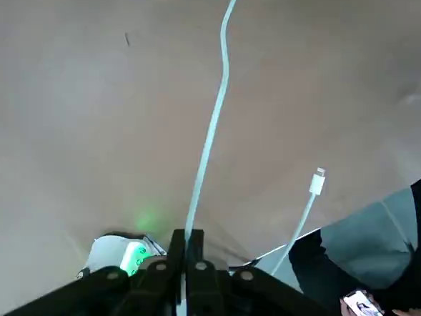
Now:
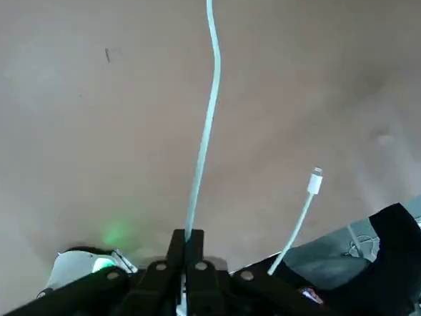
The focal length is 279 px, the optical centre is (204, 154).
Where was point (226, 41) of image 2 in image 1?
[236, 13]
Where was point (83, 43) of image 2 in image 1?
[105, 31]
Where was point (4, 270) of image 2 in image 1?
[49, 258]
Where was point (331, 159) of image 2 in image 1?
[356, 126]
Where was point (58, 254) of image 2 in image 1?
[95, 240]
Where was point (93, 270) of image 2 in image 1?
[126, 253]
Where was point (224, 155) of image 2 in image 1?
[244, 130]
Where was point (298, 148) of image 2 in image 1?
[319, 116]
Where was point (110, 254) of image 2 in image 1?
[142, 238]
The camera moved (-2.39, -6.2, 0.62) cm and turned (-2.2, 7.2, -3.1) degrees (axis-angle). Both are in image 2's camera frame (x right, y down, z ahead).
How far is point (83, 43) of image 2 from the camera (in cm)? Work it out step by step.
Match in image 1: (105, 31)
Lens distortion: small
Corrected for the turn = (105, 31) rotated by (2.2, -7.2, 3.1) degrees = (69, 4)
Parallax in y = 4 - 43 = -39 px
Pixels from centre = 4 - 154 = -150 px
Depth = (focal length * move down - pixels from centre * move ahead) / parallax = (279 * (-6.2) - (-150) * 0.62) / (-39) = (-1729.8 - (-93)) / (-39) = -1636.8 / (-39) = 42.0 cm
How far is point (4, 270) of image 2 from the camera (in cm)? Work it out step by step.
Match in image 1: (49, 258)
Lens distortion: small
Corrected for the turn = (49, 258) rotated by (2.2, -7.2, 3.1) degrees = (-4, 244)
Parallax in y = 244 - 270 = -26 px
Pixels from centre = 244 - 154 = 90 px
Depth = (focal length * move down - pixels from centre * move ahead) / parallax = (279 * (-6.2) - 90 * 0.62) / (-26) = (-1729.8 - 55.8) / (-26) = -1785.6 / (-26) = 68.7 cm
